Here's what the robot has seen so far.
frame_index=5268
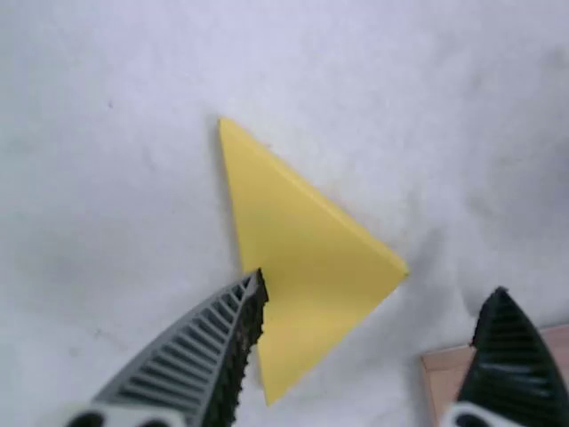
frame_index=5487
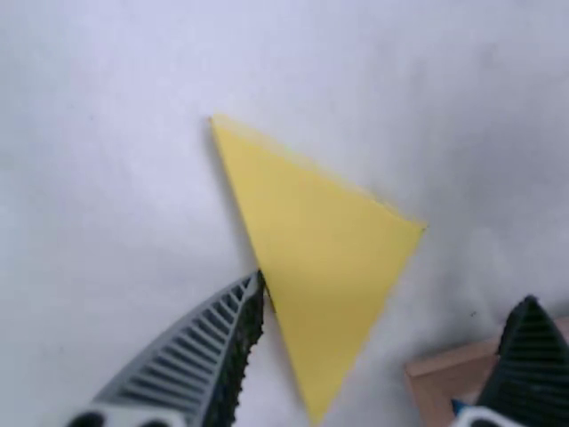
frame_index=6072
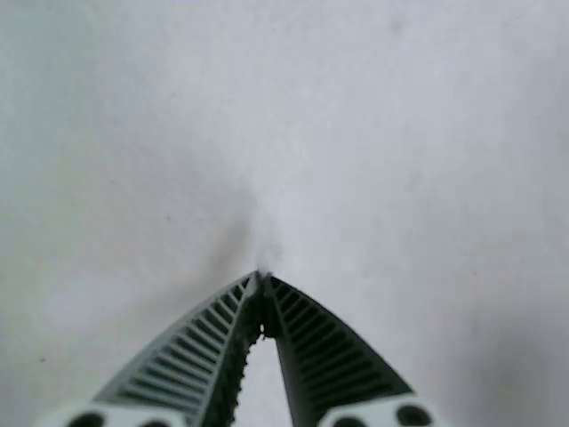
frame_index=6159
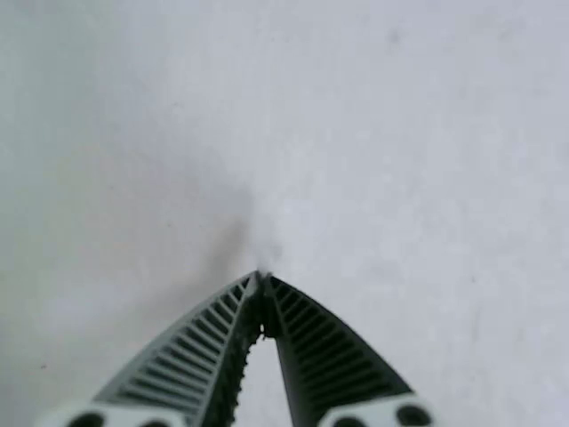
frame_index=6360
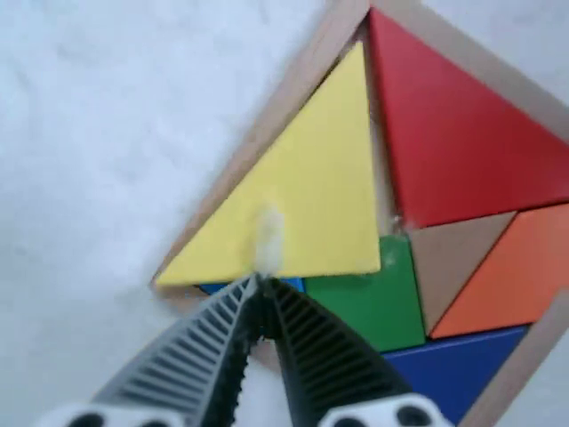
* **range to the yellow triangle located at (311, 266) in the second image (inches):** 5.0
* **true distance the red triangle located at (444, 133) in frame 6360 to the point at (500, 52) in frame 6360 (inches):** 1.2
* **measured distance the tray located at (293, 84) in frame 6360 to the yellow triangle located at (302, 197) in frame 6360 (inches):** 1.3
